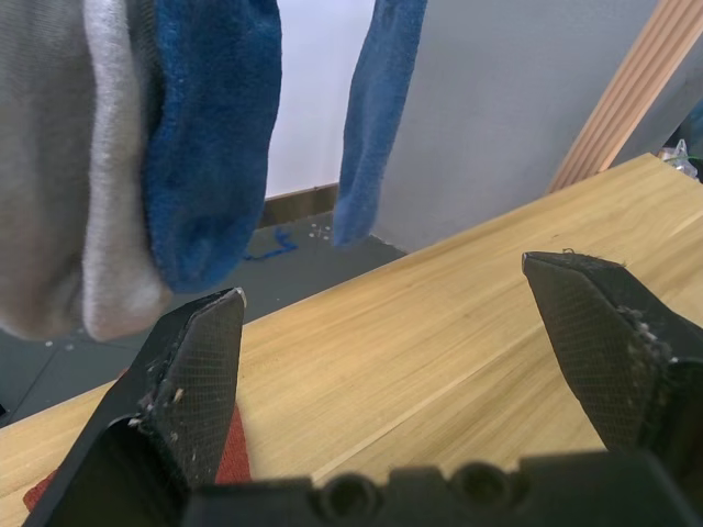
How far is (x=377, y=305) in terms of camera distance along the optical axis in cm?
28.2

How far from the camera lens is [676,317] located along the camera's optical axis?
0.066 m

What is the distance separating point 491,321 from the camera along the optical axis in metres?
0.294

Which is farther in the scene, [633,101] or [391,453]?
[633,101]

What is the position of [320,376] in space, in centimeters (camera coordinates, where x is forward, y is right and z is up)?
(23.9, -2.1, -6.4)

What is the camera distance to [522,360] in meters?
0.276

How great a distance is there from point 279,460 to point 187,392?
0.154 m

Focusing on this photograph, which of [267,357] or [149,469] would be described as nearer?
[149,469]

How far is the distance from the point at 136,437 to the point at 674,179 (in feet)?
2.031

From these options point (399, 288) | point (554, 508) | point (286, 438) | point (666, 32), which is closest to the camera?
point (554, 508)

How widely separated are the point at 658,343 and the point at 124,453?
3.06 inches

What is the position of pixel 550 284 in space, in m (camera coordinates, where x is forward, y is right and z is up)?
(0.094, 0.042, -0.005)

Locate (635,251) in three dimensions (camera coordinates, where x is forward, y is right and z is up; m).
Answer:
(0.389, 0.250, 0.008)

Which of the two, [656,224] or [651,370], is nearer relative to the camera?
[651,370]

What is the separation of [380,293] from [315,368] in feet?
0.240

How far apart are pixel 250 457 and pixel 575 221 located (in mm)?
349

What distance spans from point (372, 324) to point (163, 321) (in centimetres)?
19.9

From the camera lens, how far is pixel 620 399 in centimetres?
7.1

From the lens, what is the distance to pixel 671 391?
0.197 feet

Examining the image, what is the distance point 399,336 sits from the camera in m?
0.269

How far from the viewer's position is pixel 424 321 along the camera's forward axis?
0.924 ft

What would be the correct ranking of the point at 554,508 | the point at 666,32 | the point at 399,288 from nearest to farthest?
the point at 554,508 < the point at 399,288 < the point at 666,32

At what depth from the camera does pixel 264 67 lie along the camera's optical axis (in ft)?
0.578
